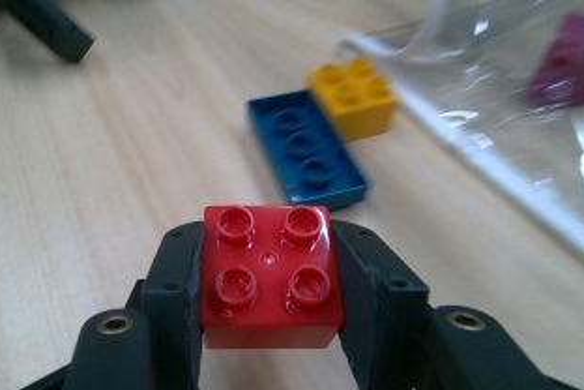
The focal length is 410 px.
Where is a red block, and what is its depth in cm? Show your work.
Pixel: (270, 291)
Opposite edges: (272, 207), (272, 347)
Size in pixels = 347 - 207 = 140 px
Physical size: about 3.4 cm
Distance from the camera = focal length * physical size / size in pixels = 410 * 3.4 / 140 = 10.0 cm
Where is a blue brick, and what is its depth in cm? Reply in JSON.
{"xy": [315, 167], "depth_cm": 16.9}
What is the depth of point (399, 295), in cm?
7.0
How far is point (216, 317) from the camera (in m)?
0.09
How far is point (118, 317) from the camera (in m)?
0.07
